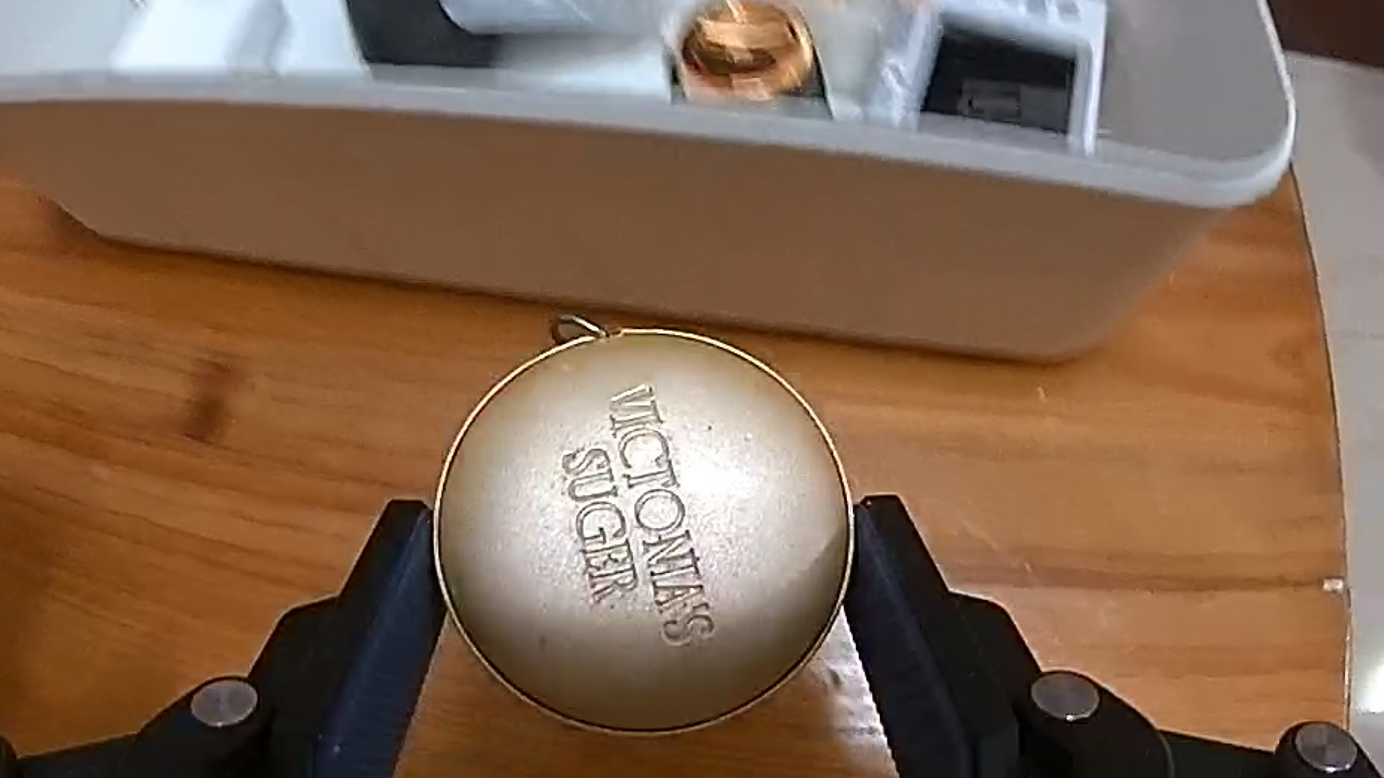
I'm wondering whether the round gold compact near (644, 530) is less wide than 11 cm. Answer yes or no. Yes
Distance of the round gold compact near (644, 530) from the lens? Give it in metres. The camera is 0.104 m from the round gold compact near (644, 530).
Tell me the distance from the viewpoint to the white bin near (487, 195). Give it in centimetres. Depth: 17.0 cm.
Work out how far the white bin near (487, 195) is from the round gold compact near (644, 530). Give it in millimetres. Looks like 85 mm.
